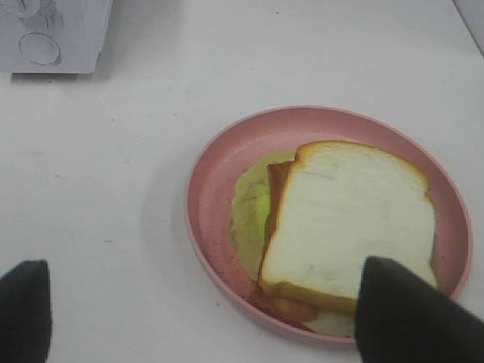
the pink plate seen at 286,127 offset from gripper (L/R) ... right: 79 mm
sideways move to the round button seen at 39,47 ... left: 142 mm
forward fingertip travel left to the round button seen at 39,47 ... 395 mm
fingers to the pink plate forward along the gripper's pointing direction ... 342 mm
